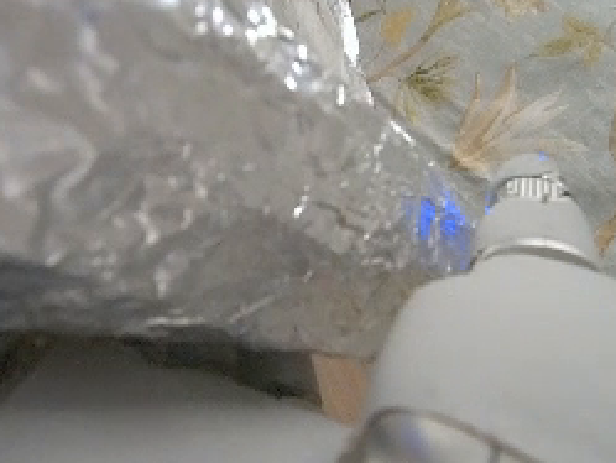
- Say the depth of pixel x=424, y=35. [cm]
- Roughly 59.7 centimeters from the viewpoint.
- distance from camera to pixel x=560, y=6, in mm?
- I'd estimate 527 millimeters.
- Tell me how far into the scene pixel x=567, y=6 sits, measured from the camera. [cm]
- Roughly 52.3 centimeters from the viewpoint.
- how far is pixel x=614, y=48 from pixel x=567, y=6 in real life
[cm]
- It comes to 5.9 centimeters.
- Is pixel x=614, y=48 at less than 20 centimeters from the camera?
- No
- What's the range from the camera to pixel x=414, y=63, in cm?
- About 59.6 centimeters from the camera.
